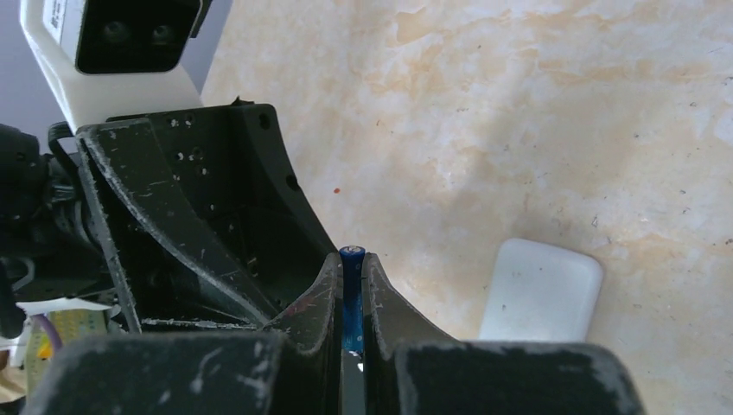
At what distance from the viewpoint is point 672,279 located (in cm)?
18.1

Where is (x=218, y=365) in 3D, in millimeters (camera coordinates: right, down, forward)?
(-13, 13, 32)

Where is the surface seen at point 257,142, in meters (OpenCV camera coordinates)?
(-0.051, -0.031, 0.172)

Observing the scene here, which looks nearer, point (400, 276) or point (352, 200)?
point (400, 276)

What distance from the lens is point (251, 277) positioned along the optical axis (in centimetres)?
14.1

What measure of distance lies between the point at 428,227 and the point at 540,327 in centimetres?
10.1

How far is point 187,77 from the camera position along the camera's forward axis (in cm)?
17.1

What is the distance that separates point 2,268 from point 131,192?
98mm

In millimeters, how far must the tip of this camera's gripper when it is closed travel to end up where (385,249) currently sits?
150

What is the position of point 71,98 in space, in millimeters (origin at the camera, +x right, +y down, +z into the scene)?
(-109, -41, 137)

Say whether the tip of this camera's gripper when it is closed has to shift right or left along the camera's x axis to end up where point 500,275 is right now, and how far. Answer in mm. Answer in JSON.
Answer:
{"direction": "right", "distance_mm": 82}

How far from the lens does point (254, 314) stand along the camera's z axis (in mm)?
133

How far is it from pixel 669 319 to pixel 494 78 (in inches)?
6.70

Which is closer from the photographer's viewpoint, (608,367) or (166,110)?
(608,367)

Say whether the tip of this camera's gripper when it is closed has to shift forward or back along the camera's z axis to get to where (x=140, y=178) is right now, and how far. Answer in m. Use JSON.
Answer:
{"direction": "back", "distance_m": 0.019}

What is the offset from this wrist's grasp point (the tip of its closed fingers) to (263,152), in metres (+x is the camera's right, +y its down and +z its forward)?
(-0.044, -0.047, 0.024)

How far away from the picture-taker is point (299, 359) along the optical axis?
0.041m

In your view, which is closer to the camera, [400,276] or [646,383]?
[646,383]

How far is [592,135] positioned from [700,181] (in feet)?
0.178

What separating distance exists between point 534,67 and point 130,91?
0.222 metres

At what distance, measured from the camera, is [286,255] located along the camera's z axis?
0.178 meters

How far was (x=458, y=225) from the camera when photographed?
0.848 ft

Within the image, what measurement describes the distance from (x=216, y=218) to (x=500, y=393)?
0.165 metres

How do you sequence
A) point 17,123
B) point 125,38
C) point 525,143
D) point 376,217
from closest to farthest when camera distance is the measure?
point 125,38
point 525,143
point 376,217
point 17,123

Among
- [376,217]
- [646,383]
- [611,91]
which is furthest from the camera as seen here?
[376,217]

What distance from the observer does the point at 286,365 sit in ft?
0.122

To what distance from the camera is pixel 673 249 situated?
0.182 m
